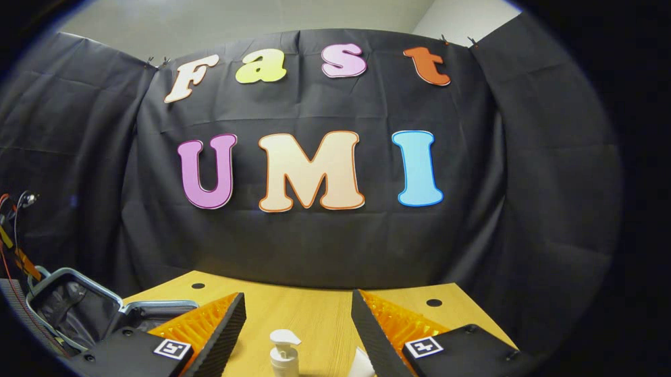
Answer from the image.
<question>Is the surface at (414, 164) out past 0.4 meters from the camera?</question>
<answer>Yes</answer>
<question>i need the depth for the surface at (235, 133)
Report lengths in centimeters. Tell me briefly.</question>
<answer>In this image, the depth of the surface at (235, 133) is roughly 83.5 centimeters.</answer>
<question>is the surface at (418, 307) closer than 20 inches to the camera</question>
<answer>No</answer>
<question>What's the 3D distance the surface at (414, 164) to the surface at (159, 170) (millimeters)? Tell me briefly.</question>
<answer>Between the surface at (414, 164) and the surface at (159, 170), the distance is 1151 millimeters.</answer>
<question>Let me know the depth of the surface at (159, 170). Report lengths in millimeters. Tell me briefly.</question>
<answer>The distance from the camera to the surface at (159, 170) is 802 millimeters.</answer>
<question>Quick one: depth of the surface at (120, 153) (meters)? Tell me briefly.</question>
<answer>From where the picture was taken, the surface at (120, 153) is about 0.731 meters away.</answer>
